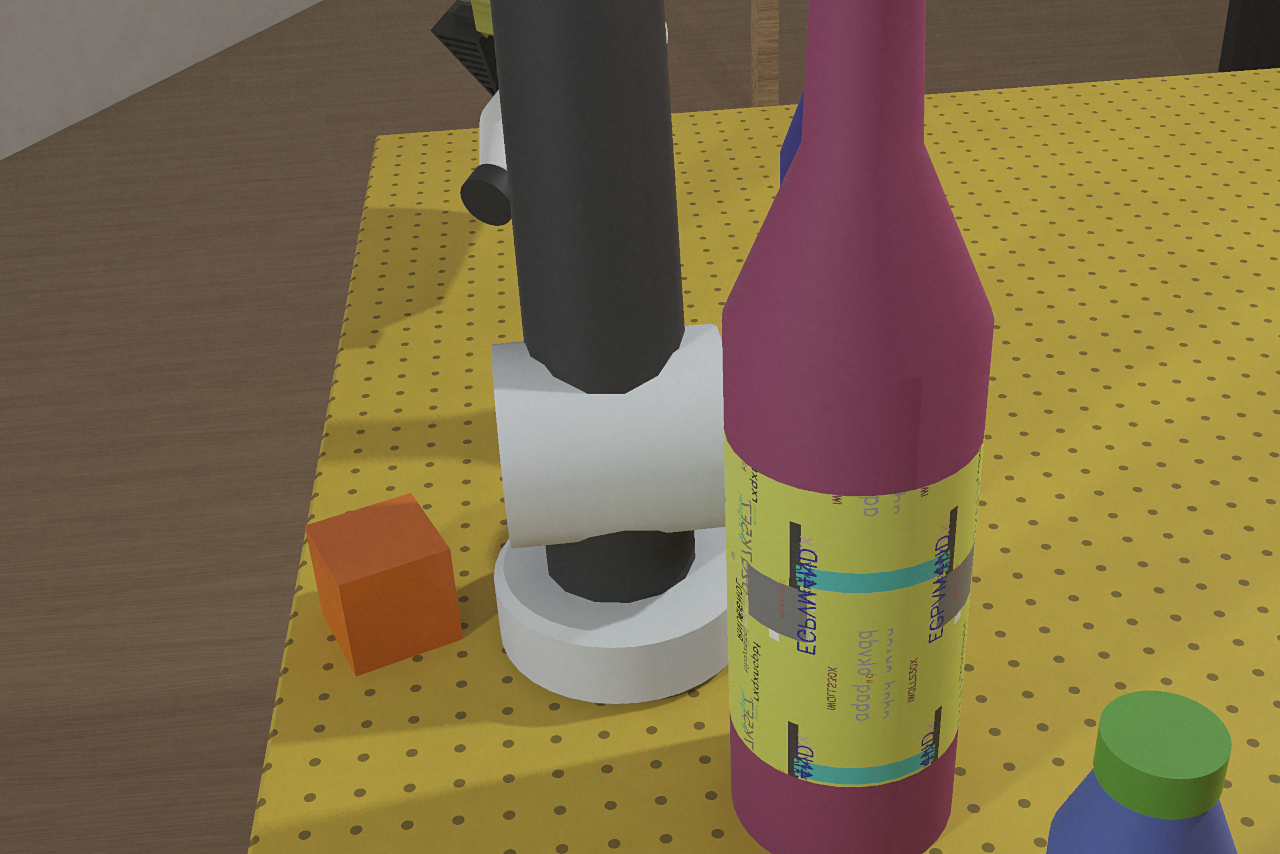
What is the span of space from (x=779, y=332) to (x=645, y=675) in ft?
0.64

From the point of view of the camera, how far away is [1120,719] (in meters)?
0.36

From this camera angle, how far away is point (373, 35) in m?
4.37

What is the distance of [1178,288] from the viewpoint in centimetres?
82.6

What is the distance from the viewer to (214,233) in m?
3.21

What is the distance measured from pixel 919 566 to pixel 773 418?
2.48 inches

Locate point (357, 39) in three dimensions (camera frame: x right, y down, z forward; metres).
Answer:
(-0.819, -1.124, 4.341)

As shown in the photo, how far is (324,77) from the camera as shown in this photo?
13.328ft

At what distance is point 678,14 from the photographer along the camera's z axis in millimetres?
4403

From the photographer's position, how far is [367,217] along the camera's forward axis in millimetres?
961

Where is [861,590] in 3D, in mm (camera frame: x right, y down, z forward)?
(63, 47, 426)

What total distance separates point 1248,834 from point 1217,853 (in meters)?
0.15

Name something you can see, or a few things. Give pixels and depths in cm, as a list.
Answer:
- cube (384, 583): 56.8 cm

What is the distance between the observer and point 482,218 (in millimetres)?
776

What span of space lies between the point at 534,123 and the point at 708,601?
18.6 cm

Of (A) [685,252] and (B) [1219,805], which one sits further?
(A) [685,252]

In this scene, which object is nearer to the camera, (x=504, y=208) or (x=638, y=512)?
(x=638, y=512)
